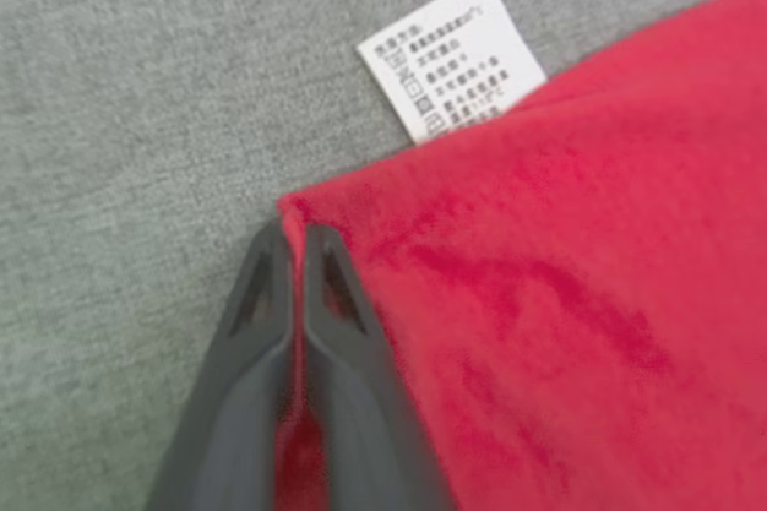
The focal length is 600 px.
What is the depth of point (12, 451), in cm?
9.0
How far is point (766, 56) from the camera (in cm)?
10.5
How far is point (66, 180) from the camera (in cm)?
9.4
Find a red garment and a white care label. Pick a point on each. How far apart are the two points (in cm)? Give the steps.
Red garment: pixel (732, 273), depth ≈ 10.0 cm
White care label: pixel (453, 65), depth ≈ 10.0 cm
Gap across the image ≈ 5.9 cm
Depth gap = 10.0 − 10.0 = 0.0 cm
Total distance = √(gap across the image² + depth gap²) = √(5.9² + 0.0²) = 5.9 cm
